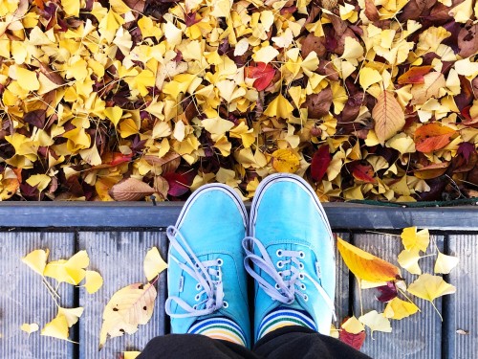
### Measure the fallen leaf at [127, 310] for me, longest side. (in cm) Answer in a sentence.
Lengthwise, the fallen leaf at [127, 310] comes in at around 10.2 cm.

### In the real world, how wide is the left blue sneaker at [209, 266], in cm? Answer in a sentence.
A grasp on the left blue sneaker at [209, 266] requires a jaw opening of about 9.1 cm.

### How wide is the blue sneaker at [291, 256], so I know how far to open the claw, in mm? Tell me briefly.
Width-wise, the blue sneaker at [291, 256] comes in at 111 mm.

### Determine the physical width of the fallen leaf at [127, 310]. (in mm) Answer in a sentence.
Side to side, the width of the fallen leaf at [127, 310] is about 53 mm.

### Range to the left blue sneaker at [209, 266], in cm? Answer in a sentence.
The z-distance from the camera to the left blue sneaker at [209, 266] is 96.6 cm.

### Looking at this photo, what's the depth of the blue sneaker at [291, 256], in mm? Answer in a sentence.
In camera coordinates, the blue sneaker at [291, 256] has a depth of 967 mm.

